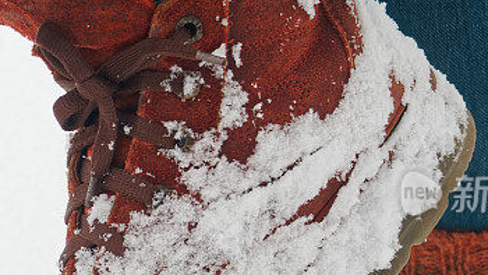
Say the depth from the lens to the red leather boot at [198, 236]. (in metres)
0.56 metres
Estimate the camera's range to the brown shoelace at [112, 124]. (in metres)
0.57 metres
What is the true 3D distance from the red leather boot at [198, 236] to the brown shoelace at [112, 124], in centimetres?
6 centimetres
